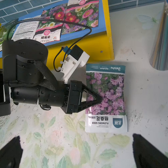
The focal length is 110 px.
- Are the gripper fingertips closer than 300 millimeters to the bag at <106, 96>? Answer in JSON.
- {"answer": true}
